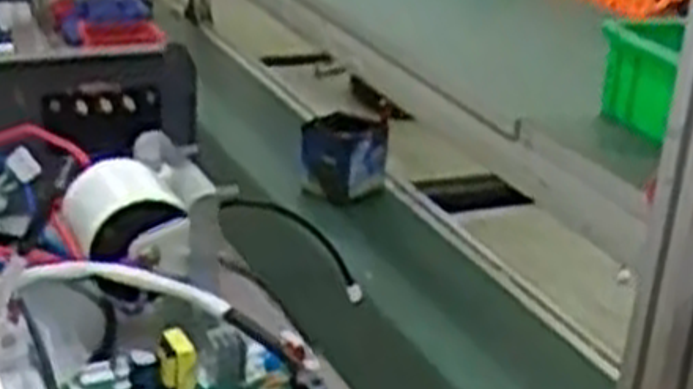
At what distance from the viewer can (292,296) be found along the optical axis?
1.11 metres

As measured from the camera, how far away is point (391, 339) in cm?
118.7

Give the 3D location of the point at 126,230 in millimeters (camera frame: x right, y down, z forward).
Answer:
(-145, 24, 832)

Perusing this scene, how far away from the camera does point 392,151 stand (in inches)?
77.42

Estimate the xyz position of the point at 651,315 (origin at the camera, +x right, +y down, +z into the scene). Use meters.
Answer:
(0.197, 0.078, 0.812)

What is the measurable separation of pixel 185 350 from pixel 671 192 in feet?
1.04

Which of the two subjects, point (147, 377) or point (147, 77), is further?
point (147, 77)

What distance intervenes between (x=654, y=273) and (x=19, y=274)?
0.40 meters

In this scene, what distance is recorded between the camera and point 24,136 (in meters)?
0.90

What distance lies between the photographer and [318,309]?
113.4cm

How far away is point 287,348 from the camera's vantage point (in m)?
0.78

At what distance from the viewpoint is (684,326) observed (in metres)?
0.81

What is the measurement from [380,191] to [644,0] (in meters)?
0.60

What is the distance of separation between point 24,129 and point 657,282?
0.45 m

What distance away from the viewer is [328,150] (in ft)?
6.32

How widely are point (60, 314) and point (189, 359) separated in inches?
5.95

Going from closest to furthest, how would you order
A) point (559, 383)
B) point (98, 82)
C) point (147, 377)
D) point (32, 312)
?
point (147, 377) < point (32, 312) < point (98, 82) < point (559, 383)

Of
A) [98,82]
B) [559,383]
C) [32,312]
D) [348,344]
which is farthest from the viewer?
[559,383]

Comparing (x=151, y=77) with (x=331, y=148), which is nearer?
(x=151, y=77)

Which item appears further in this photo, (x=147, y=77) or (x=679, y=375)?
(x=147, y=77)

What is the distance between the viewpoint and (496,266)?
70.93 inches

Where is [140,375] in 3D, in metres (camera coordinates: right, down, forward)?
(-0.125, 0.110, 0.765)
